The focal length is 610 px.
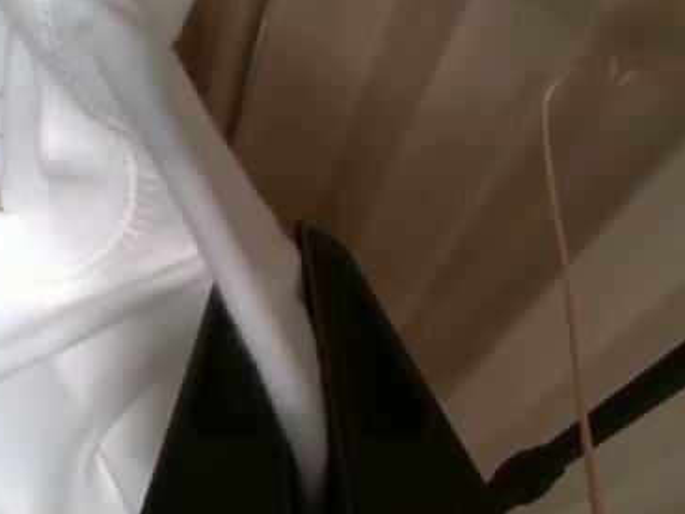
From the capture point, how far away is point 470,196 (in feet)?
2.342

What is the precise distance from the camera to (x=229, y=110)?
733 mm

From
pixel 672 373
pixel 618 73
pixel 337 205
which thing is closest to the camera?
pixel 672 373

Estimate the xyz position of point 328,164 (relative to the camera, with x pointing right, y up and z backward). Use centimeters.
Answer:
(-2.1, 12.0, -79.1)

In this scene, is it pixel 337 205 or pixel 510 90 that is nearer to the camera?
pixel 510 90

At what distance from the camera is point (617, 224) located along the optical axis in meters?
0.623

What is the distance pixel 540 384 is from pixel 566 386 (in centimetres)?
3.1

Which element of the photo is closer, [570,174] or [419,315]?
[570,174]

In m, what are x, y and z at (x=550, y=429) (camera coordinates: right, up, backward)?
(0.275, -0.234, -0.855)

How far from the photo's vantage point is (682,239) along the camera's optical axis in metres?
0.608

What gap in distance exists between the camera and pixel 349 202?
0.780 metres

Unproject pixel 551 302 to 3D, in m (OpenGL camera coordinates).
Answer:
(0.226, -0.051, -0.703)

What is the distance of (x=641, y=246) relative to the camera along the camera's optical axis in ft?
2.062

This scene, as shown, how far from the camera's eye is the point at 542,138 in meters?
0.628

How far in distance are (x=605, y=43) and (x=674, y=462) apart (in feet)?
1.597

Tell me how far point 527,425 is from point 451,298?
0.232 meters

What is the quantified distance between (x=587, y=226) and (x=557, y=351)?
19.0 cm

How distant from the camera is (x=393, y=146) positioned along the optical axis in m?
0.688

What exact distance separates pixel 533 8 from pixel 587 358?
1.329 ft

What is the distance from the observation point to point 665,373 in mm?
361

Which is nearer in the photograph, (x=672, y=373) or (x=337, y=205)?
(x=672, y=373)

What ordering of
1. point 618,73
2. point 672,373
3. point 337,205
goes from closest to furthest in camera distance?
point 672,373, point 618,73, point 337,205

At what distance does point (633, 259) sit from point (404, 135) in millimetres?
258
